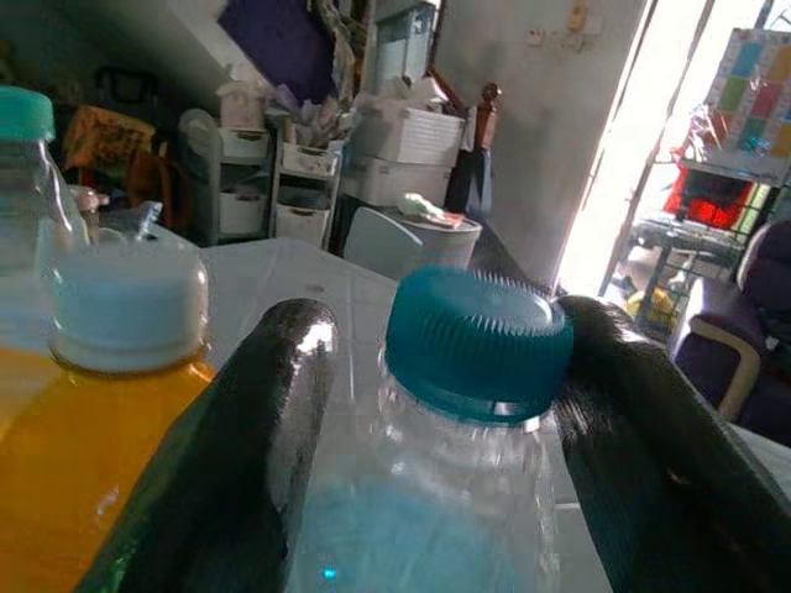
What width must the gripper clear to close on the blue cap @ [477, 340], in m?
0.030 m

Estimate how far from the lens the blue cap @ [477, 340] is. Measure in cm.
7.7 cm

